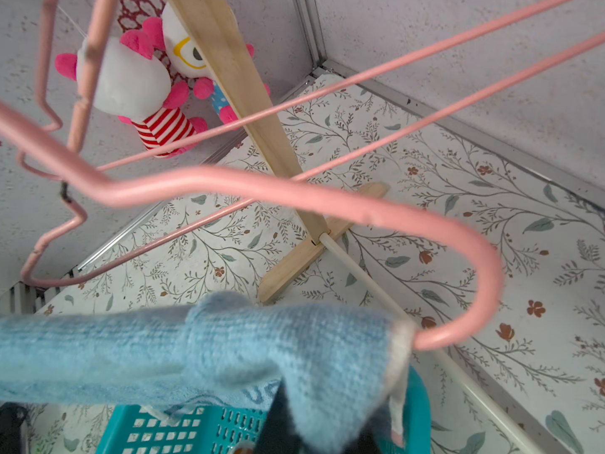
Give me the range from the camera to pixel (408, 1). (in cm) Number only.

38.7

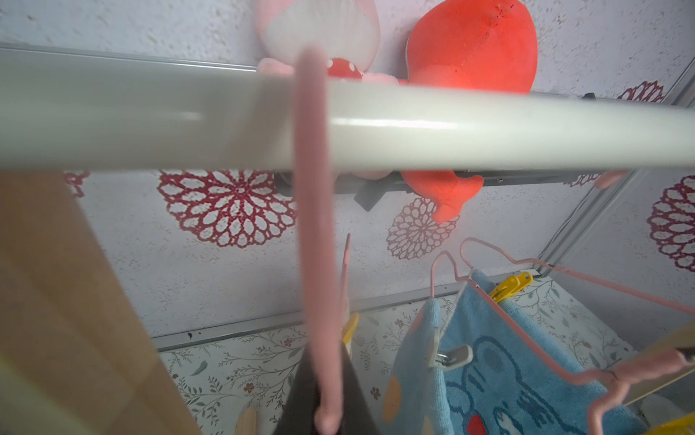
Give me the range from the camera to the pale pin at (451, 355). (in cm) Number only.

21.8

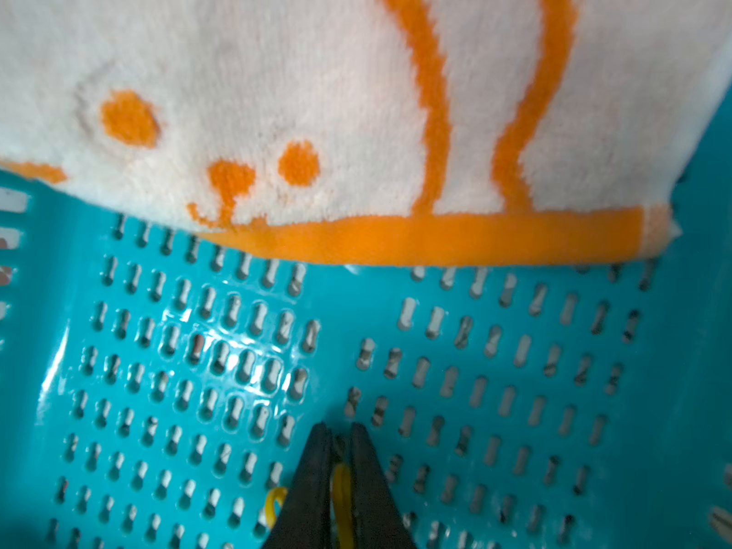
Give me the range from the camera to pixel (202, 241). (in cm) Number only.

9.5

